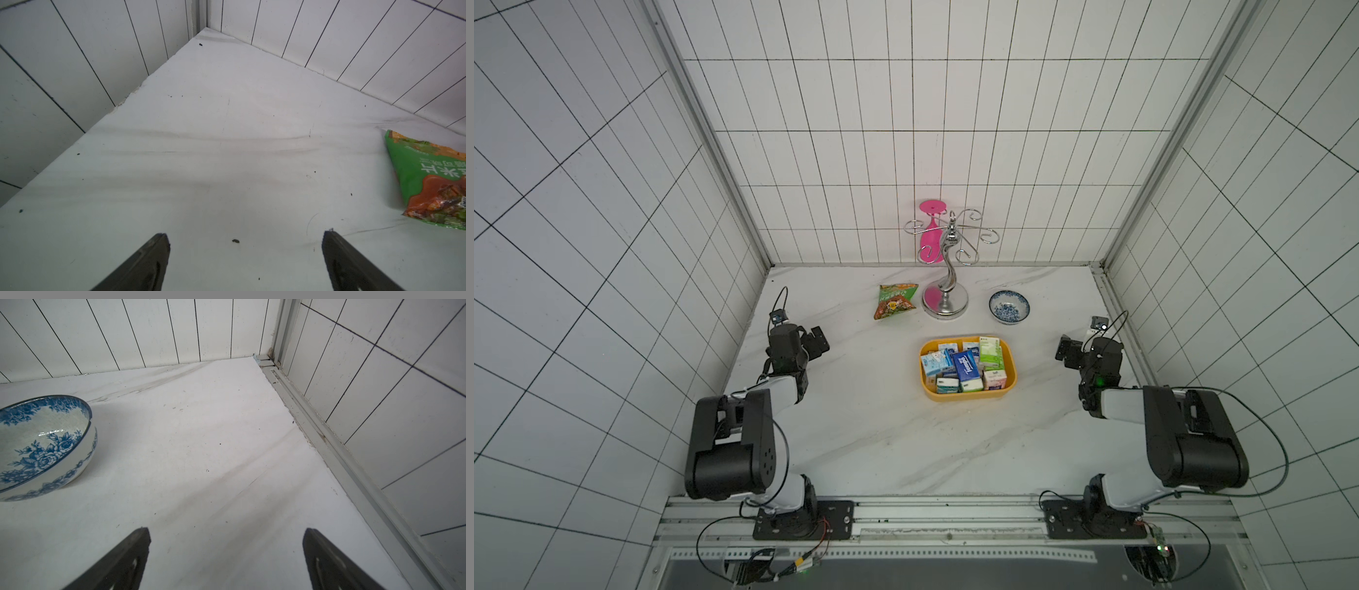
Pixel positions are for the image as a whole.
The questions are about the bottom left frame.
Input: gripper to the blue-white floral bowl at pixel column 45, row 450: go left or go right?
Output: left
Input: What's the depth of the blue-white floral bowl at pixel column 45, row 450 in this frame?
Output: 7.9 inches
